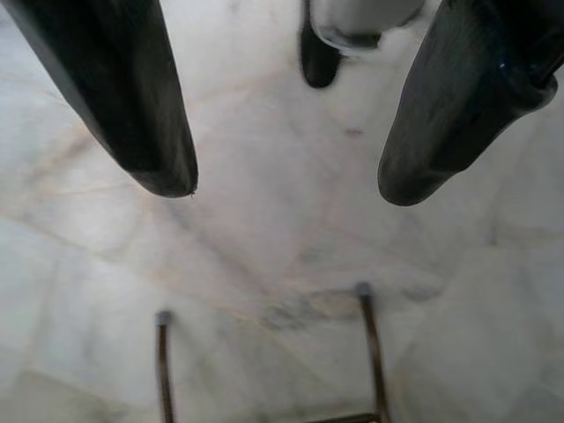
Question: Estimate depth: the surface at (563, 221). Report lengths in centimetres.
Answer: 82.5

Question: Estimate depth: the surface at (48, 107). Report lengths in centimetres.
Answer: 59.9

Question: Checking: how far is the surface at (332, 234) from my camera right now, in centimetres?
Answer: 69.0

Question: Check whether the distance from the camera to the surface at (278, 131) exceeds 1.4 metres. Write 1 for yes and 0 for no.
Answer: 0

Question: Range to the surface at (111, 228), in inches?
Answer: 25.8

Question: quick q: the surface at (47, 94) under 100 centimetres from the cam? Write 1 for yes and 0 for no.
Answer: 1

